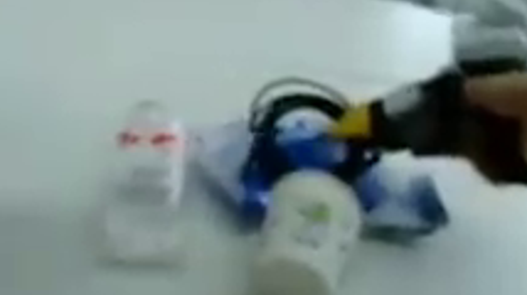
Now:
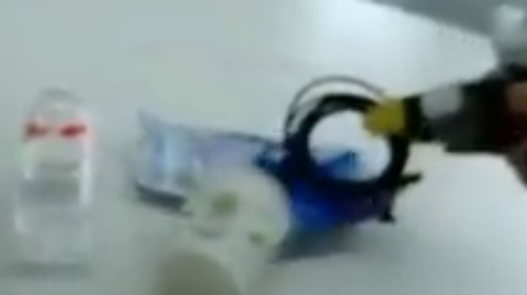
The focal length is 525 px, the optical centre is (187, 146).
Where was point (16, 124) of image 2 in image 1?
[109, 131]
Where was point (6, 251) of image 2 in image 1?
[100, 246]
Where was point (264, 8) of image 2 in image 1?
[346, 21]
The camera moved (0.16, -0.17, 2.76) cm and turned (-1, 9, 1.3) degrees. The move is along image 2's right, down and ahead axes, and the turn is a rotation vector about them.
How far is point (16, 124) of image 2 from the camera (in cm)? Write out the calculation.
Match in image 1: (109, 131)
Lens distortion: too large to triangulate
Depth ≈ 45.0 cm
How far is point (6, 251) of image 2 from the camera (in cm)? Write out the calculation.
Match in image 1: (100, 246)
Lens distortion: too large to triangulate
Depth ≈ 31.8 cm
